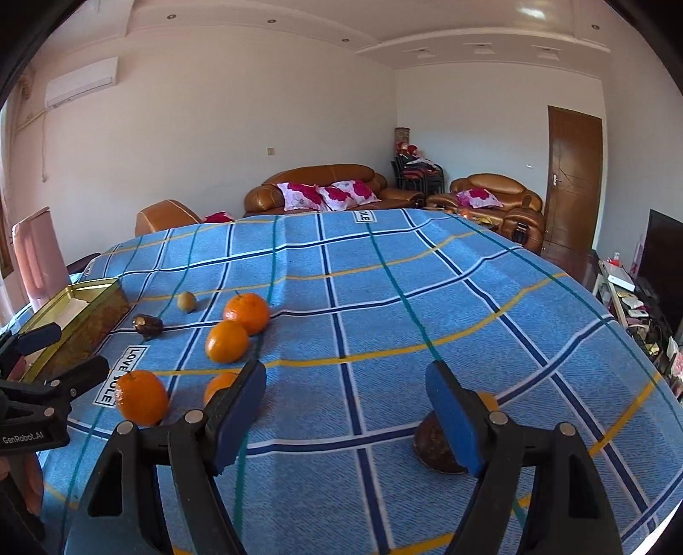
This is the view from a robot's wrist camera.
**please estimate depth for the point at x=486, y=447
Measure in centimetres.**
6.0 centimetres.

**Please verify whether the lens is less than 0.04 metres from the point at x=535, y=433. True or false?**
False.

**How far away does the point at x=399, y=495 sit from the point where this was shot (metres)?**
0.113 metres.

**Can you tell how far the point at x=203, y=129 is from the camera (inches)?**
77.5 inches.

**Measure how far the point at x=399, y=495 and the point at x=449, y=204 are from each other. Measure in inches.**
131.3 inches.

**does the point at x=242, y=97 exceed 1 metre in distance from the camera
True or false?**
True.

